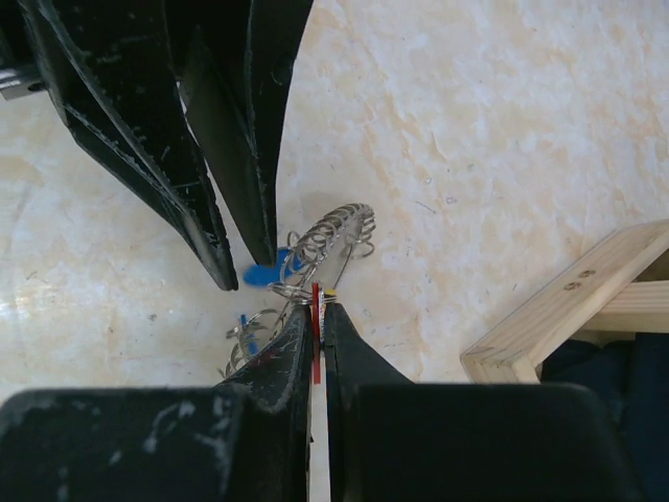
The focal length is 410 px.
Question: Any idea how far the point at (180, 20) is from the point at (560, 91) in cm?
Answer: 39.8

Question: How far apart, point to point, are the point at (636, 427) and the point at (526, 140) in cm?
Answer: 24.0

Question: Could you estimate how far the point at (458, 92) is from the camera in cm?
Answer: 34.4

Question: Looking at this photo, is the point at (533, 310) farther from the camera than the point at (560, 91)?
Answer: Nope.

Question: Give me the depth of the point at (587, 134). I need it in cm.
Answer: 40.5

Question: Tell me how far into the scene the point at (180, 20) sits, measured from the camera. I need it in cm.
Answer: 11.6

